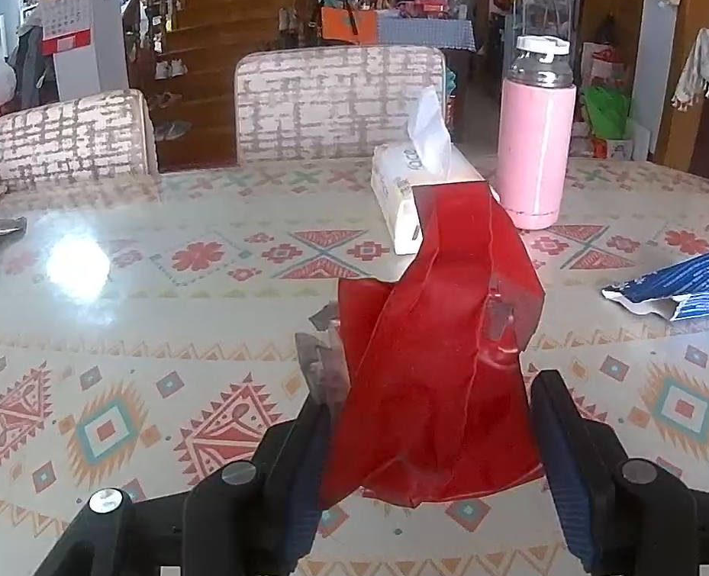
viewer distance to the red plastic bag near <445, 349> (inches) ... 4
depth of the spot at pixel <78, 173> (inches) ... 27
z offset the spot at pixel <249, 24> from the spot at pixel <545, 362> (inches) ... 110
